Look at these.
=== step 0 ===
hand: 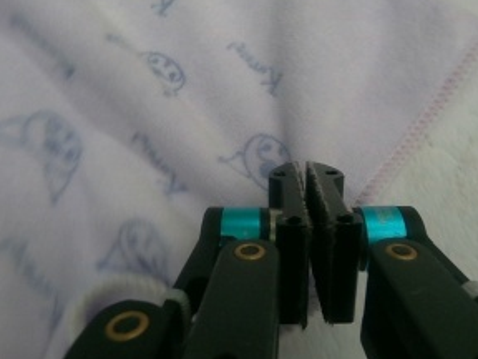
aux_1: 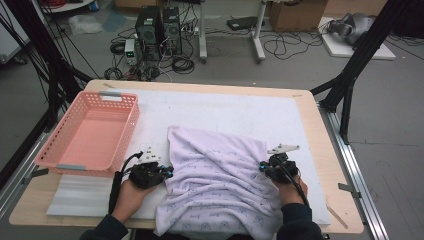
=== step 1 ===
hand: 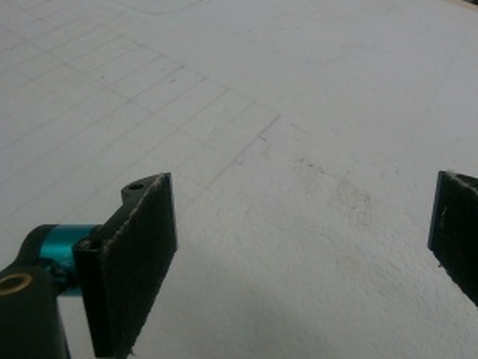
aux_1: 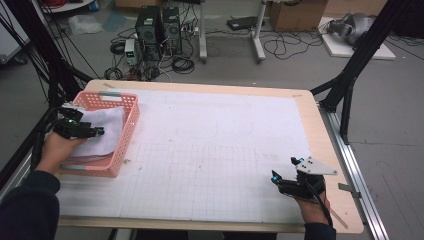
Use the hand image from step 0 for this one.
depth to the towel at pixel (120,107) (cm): 11.6
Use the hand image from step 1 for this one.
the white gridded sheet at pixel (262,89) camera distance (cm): 23.7
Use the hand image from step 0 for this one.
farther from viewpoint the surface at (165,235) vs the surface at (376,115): surface at (376,115)
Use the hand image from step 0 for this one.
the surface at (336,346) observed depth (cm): 10.0
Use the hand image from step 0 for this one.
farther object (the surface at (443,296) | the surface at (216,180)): surface at (216,180)
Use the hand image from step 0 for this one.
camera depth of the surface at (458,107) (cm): 12.4
